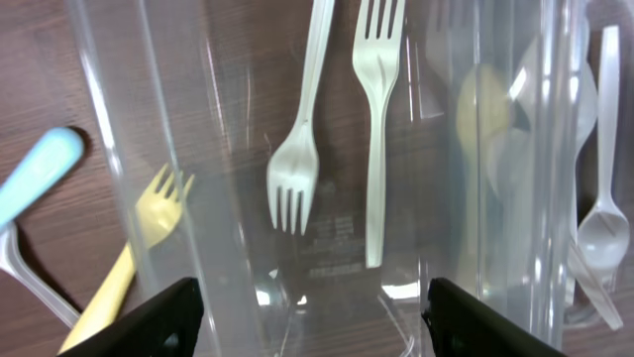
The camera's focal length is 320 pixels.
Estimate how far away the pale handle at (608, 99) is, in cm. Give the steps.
Real size ≈ 10.0 cm
Edge pixels: (604, 199), (611, 26)
Size in pixels = √((611 - 604)² + (199 - 26)²) = 173 px
Depth = focal length × real size / size in pixels = 320 × 10.0 / 173 = 18.5 cm
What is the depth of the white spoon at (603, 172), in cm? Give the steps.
Real size ≈ 15.5 cm
Edge pixels: (603, 39), (603, 282)
Size in pixels = 282 - 39 = 243 px
Depth = focal length × real size / size in pixels = 320 × 15.5 / 243 = 20.4 cm
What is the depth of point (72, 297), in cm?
21.4
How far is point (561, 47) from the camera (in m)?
0.182
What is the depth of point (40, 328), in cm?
21.9
